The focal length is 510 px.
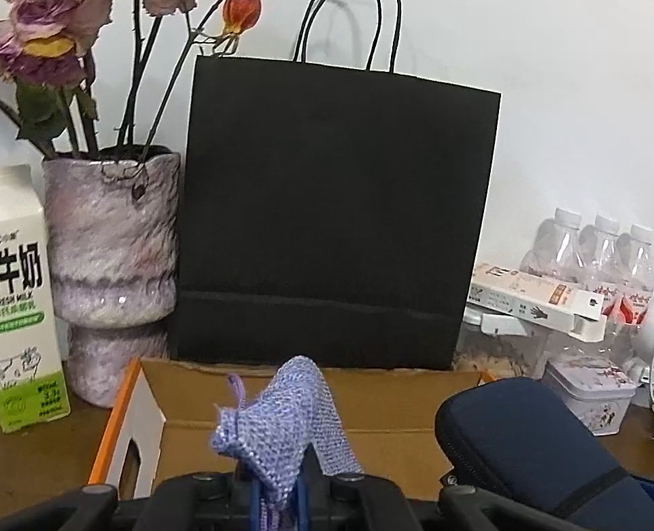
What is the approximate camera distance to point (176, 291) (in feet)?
1.43

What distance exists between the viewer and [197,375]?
0.42m

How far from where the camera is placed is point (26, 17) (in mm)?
249

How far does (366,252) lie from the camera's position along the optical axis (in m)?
0.42

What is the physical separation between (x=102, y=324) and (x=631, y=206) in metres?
0.62

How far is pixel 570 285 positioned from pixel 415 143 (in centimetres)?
24.8

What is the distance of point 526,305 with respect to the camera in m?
0.45

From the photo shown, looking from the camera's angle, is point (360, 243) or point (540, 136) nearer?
point (360, 243)

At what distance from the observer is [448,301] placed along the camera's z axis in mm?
438

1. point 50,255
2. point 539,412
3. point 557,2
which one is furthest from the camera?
point 557,2

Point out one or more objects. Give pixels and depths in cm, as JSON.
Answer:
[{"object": "open orange cardboard box", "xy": [139, 419], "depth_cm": 36.5}, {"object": "milk carton", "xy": [13, 297], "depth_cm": 35.7}, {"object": "black paper bag", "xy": [336, 216], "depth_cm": 41.5}, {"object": "lilac woven drawstring pouch", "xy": [292, 426], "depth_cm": 12.2}]

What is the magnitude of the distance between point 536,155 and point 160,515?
554 millimetres

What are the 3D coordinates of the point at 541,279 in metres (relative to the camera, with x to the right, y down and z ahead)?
(0.230, 0.010, 0.509)

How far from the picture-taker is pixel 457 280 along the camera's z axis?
1.416 ft

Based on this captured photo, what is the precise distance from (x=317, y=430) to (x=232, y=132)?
307 mm

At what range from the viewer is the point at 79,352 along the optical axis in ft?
1.42

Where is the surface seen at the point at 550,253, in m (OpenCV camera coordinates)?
(0.255, -0.019, 0.542)

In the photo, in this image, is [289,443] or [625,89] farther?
[625,89]
